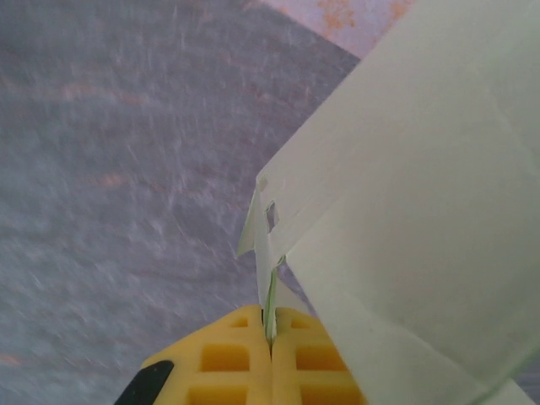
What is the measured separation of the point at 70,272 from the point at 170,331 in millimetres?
104

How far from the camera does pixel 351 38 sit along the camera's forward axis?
0.479 metres

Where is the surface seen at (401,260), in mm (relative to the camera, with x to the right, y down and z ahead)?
(24, 11, 62)

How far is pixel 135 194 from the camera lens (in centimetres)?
33.3

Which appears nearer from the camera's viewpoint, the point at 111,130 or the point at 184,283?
the point at 184,283

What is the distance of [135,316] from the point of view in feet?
0.969

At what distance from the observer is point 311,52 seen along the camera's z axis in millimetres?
469

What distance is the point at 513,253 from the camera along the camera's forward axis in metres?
0.053

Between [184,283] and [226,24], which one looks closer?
[184,283]

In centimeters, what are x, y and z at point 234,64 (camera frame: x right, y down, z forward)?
(-5.0, -17.4, 42.4)

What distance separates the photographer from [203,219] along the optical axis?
34.3 cm

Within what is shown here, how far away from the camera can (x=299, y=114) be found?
0.425m

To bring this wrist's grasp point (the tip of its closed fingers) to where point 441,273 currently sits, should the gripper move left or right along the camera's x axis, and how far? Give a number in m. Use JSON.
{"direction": "right", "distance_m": 0.029}

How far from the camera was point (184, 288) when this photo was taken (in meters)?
0.315

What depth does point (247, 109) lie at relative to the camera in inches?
15.96

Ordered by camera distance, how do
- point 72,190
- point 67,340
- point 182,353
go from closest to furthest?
1. point 182,353
2. point 67,340
3. point 72,190

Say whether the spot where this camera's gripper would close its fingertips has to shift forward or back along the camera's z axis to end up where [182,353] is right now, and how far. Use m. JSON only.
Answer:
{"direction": "back", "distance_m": 0.028}

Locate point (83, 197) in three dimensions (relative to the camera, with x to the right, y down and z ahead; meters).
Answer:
(-0.184, -0.002, 0.318)

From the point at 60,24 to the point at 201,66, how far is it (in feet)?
0.533

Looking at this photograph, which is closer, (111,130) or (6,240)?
(6,240)

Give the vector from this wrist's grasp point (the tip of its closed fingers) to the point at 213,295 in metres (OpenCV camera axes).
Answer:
(-0.058, 0.058, 0.227)

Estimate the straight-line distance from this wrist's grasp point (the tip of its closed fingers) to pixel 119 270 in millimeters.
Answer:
257

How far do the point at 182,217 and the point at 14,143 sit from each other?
0.577 feet

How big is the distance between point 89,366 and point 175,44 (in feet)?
1.190

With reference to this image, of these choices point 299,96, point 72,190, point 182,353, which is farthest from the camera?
point 299,96

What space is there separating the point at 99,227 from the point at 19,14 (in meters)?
0.267

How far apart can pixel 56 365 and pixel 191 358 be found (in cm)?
28.0
